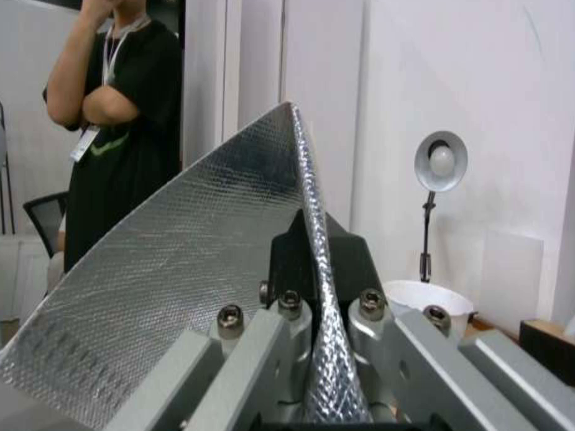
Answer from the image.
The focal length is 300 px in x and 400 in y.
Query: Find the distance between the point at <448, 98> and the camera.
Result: Approx. 1.04 metres
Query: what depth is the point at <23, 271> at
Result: Approx. 2.24 metres
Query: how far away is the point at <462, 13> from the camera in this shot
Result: Approx. 1.00 metres
